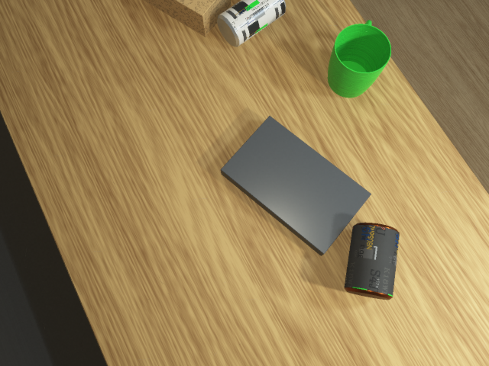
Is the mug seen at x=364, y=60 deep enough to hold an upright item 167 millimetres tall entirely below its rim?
No.
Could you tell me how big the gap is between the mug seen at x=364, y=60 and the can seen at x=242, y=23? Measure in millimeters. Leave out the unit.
129
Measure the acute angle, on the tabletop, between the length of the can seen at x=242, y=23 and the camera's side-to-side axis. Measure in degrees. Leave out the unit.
39
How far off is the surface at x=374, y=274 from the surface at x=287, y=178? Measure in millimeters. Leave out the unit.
210
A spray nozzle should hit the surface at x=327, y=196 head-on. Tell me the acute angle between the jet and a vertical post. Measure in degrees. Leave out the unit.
0
